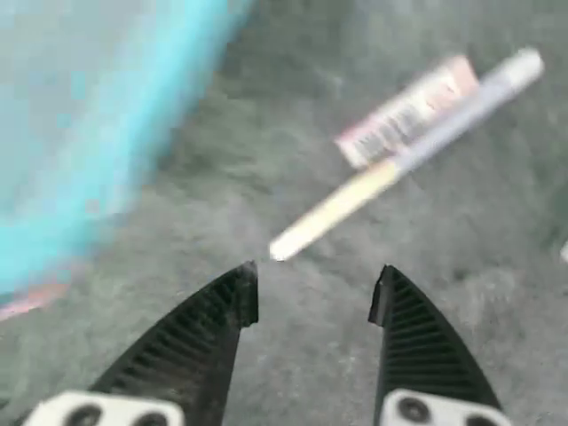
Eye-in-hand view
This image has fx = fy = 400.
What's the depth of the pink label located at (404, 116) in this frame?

6.7in

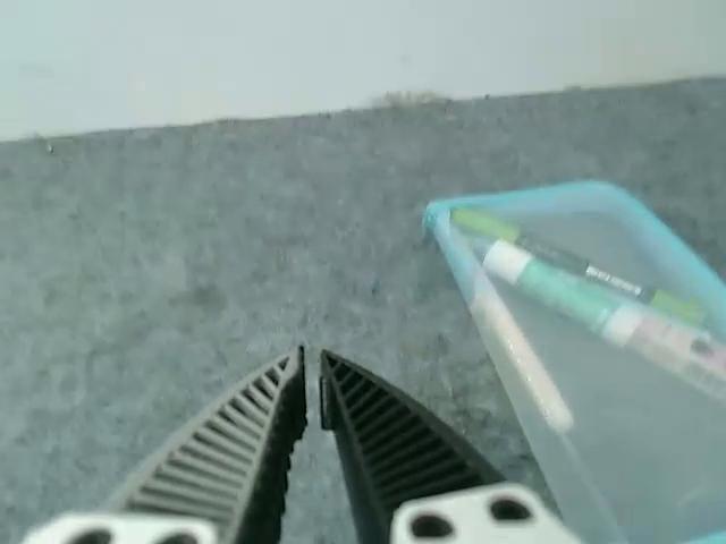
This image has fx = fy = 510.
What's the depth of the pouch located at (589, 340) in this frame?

10.3in

